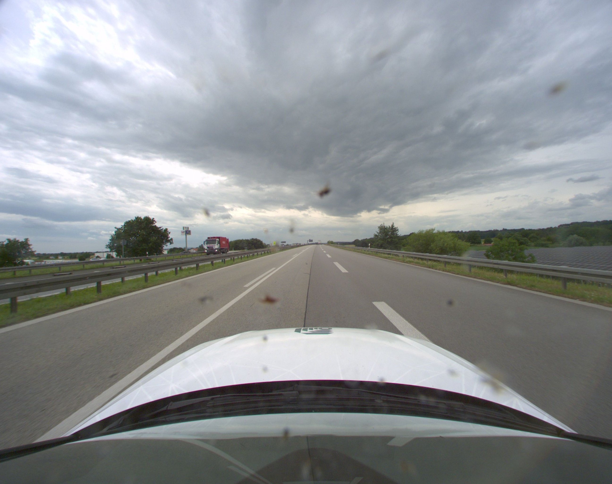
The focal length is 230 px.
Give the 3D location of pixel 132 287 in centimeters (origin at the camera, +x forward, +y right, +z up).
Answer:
(778, -603, -155)

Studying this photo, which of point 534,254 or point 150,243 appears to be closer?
point 534,254

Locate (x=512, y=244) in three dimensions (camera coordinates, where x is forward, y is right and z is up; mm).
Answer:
(21046, 18597, -325)

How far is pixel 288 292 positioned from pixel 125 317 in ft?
12.3

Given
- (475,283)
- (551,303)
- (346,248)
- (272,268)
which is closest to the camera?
(551,303)

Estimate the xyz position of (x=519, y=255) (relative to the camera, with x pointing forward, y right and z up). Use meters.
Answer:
(20.31, 18.51, -1.28)

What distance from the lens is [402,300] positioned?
581cm

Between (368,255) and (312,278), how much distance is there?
16.9m

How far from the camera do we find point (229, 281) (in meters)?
8.83

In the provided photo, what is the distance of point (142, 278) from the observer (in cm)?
975

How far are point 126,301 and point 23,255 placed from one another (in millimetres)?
81457

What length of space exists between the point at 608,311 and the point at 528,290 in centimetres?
206

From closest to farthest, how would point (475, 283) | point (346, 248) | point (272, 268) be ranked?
point (475, 283) → point (272, 268) → point (346, 248)

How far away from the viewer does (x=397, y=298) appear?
6064 millimetres

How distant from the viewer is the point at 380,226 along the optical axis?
43731mm

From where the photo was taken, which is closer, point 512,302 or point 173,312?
point 173,312

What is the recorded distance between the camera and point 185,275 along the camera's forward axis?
34.4 ft

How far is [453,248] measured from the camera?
22.7m

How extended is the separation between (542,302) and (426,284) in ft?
9.37

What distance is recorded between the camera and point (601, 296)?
17.9 ft

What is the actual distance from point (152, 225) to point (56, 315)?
54.9m

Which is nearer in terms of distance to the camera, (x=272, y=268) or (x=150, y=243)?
(x=272, y=268)

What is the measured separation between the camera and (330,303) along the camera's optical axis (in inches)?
220
